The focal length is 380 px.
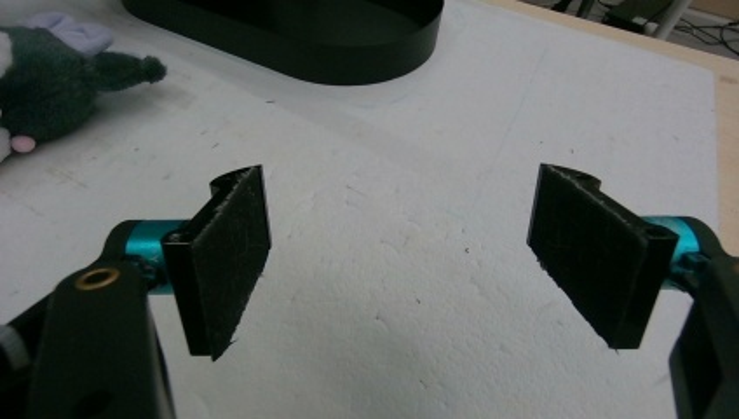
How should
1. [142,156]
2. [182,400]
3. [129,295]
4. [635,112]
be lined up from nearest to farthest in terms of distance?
[129,295] → [182,400] → [142,156] → [635,112]

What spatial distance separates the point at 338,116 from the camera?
243 millimetres

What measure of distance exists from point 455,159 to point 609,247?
14.8 cm

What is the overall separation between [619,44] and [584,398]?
0.304 meters

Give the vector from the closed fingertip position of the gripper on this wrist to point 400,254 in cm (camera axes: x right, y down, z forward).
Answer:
(0.6, 1.5, 6.9)

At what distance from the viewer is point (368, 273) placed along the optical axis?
0.572 feet

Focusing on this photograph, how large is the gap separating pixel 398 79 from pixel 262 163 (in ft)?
0.392

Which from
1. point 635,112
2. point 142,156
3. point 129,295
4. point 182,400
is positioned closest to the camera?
point 129,295

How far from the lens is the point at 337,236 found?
7.34 inches

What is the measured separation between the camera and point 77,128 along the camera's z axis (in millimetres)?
226

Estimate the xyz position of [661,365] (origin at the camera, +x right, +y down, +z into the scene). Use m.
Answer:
(0.119, 0.064, 0.153)

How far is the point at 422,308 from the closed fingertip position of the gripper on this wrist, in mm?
66

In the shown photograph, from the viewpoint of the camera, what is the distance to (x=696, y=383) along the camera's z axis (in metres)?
0.065

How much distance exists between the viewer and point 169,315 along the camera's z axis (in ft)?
0.515

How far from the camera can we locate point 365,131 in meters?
0.235

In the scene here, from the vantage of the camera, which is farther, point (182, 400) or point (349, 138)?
point (349, 138)

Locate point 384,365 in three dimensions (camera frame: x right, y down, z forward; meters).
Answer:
(0.006, 0.062, 0.149)

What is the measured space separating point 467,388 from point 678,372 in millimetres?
87

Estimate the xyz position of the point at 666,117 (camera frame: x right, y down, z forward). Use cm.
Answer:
(20.5, -6.3, 25.8)

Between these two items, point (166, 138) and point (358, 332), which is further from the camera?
point (166, 138)

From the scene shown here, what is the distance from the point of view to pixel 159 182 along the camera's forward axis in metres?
0.203

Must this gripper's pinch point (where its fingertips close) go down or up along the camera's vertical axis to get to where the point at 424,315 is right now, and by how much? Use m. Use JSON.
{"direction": "down", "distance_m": 0.039}

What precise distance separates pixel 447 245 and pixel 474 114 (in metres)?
0.108

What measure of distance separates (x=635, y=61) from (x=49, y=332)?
0.384 meters

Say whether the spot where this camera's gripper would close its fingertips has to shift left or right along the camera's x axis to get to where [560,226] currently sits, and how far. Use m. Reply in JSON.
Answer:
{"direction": "right", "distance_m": 0.040}

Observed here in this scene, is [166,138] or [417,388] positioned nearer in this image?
[417,388]

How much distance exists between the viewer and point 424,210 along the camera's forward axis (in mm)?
198
